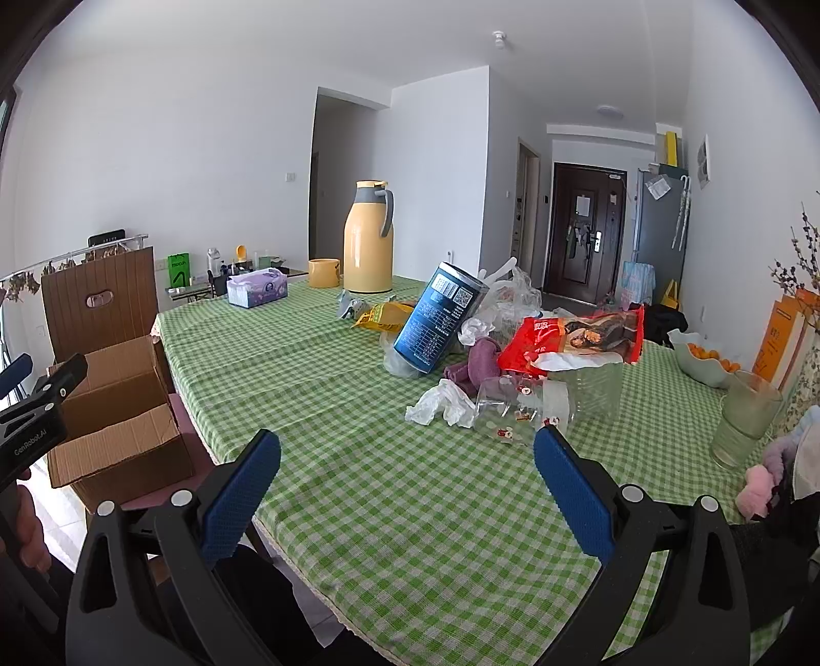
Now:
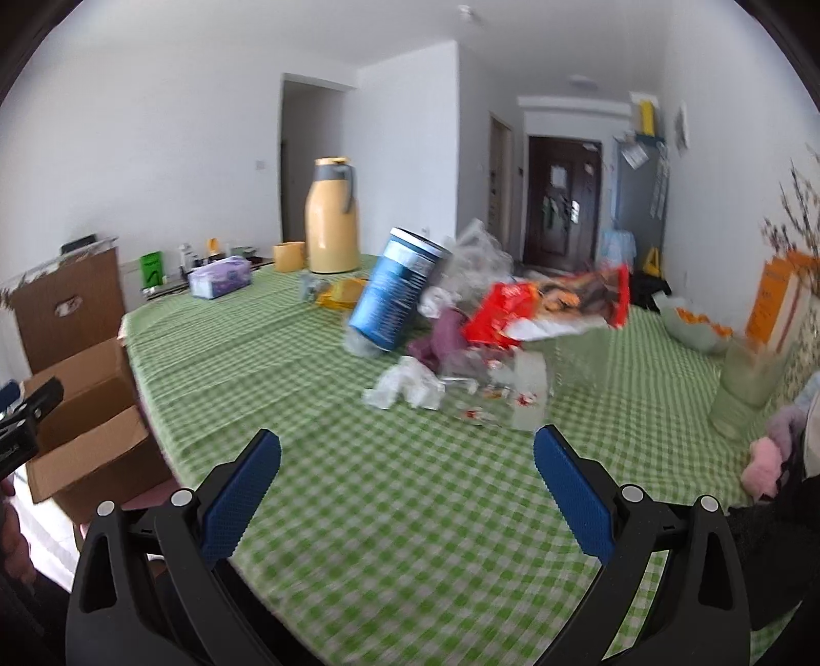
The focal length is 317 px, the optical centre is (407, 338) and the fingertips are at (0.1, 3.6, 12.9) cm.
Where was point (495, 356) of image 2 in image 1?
[525, 384]
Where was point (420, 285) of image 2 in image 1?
[459, 314]
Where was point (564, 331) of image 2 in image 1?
[586, 365]
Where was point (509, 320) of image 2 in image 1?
[539, 353]
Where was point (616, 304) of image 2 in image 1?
[632, 343]
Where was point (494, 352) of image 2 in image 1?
[524, 380]
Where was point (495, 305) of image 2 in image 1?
[525, 337]
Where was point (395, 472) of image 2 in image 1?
[435, 480]
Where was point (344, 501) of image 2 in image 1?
[387, 505]
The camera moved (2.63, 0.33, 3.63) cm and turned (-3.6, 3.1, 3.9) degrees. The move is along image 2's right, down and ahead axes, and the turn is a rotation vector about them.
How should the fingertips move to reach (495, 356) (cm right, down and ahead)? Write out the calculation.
In image 1: (525, 384)
Lens distortion: too large to triangulate
Depth ~ 26.5 cm
Right of the camera ~ 7.6 cm
Down from the camera ~ 1.5 cm
Offset = (right, down, depth) - fingertips = (7.6, 1.5, 26.5) - (0.1, 3.6, 12.9) = (7.5, -2.1, 13.6) cm
Would closing now pinch that exact spot? no
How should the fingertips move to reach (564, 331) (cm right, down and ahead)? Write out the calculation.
In image 1: (586, 365)
Lens distortion: too large to triangulate
Depth ~ 24.0 cm
Right of the camera ~ 13.1 cm
Down from the camera ~ -0.6 cm
Offset = (right, down, depth) - fingertips = (13.1, -0.6, 24.0) - (0.1, 3.6, 12.9) = (13.0, -4.2, 11.1) cm
Would closing now pinch that exact spot? no
